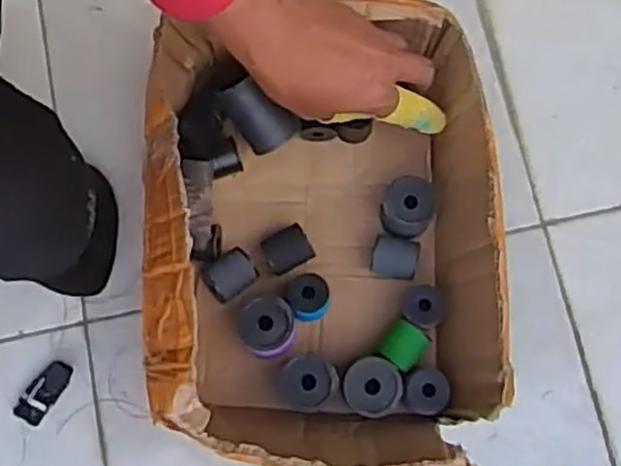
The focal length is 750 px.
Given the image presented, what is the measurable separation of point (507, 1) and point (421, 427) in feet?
1.328

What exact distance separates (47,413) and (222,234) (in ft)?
0.666

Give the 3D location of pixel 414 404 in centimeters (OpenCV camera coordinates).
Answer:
(8.0, 13.3, 57.6)

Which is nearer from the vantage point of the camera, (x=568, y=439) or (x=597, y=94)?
(x=568, y=439)

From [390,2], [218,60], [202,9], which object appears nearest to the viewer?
[202,9]

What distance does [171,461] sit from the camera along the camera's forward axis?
0.610 metres

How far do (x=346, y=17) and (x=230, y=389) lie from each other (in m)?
0.310

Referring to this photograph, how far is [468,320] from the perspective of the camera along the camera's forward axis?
1.872 ft

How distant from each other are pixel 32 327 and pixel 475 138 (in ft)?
1.319

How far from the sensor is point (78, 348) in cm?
63.1

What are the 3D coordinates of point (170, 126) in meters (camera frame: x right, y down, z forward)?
(-0.100, -0.076, 0.539)

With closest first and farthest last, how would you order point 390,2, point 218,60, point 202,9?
point 202,9 → point 390,2 → point 218,60

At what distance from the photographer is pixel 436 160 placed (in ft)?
2.096

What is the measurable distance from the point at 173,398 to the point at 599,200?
0.404 meters

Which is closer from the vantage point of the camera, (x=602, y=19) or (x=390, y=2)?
(x=390, y=2)

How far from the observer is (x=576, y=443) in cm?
60.5

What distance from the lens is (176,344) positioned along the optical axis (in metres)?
0.506

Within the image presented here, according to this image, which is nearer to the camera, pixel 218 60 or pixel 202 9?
pixel 202 9

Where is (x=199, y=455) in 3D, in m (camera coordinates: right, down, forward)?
(-0.090, 0.180, 0.611)

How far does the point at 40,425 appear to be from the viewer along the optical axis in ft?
2.024

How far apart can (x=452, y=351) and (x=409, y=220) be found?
0.359 feet

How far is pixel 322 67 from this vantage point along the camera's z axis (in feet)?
1.673

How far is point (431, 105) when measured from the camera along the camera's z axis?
1.933 feet
